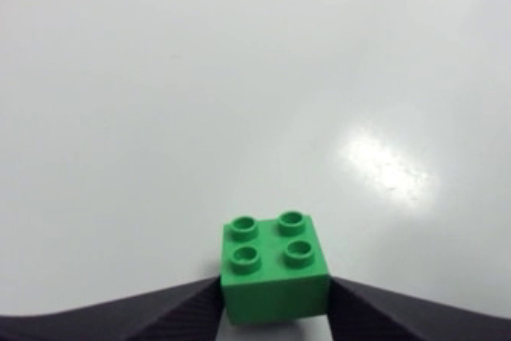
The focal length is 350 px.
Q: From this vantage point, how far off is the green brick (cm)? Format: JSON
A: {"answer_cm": 9.8}
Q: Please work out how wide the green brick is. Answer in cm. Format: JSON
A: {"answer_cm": 3.0}
